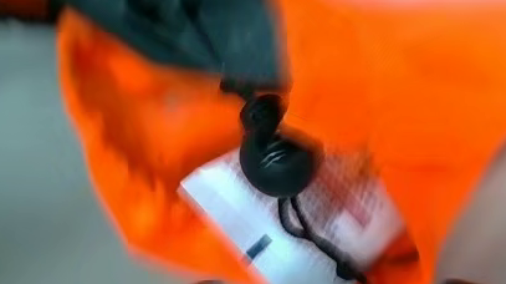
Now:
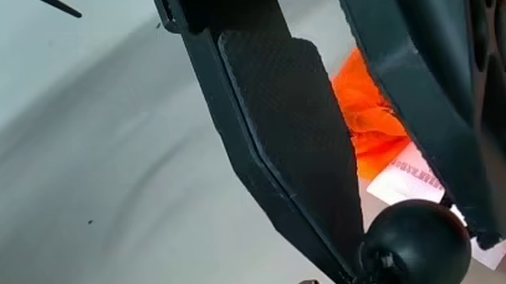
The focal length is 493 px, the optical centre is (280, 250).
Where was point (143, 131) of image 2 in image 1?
out of view
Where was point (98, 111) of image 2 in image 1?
out of view
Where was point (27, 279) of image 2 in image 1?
out of view
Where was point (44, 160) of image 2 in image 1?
out of view
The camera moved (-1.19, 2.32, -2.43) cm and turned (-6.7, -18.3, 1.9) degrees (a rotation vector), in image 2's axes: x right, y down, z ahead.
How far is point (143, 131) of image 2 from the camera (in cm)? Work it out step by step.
Same point in image 1: out of view, so can't triangulate
Estimated depth ≈ 27.5 cm
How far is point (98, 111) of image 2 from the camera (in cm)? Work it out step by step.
Same point in image 1: out of view, so can't triangulate
Estimated depth ≈ 30.6 cm
